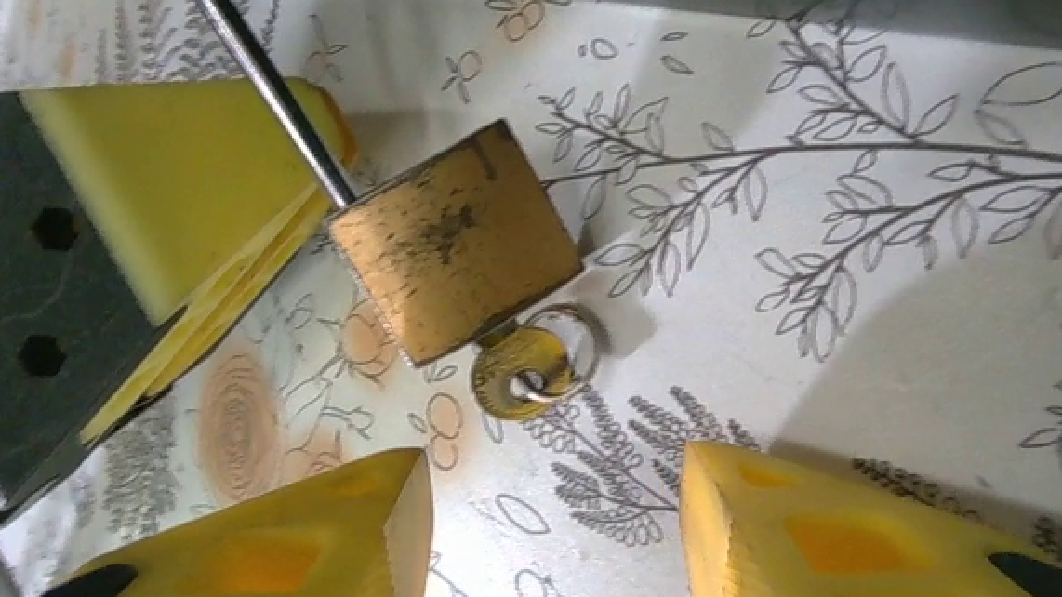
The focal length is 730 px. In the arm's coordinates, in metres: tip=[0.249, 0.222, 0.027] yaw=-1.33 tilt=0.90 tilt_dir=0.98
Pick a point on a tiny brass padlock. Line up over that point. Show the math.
Tiny brass padlock: pixel (460, 242)
Spot straight below the gripper: (631, 465)
Error right in the picture ~ -0.011 m
Error up in the picture ~ 0.031 m
Picture right, in the arm's axes = (cos(yaw), sin(yaw)) = (cos(-1.33), sin(-1.33)) = (0.238, -0.971)
Picture up, in the arm's axes = (-sin(yaw), cos(yaw)) = (0.971, 0.238)
Move = error right * picture right + error up * picture up = -0.011 * (0.238, -0.971) + 0.031 * (0.971, 0.238) = (0.027, 0.018) m
Target = tip + move = (0.249, 0.222) + (0.027, 0.018) = (0.276, 0.240) m
Length of the move = sqrt(0.027**2 + 0.018**2) = 0.032 m
Already lined up (within 0.02 m)? 0.032 >= 0.02, so no
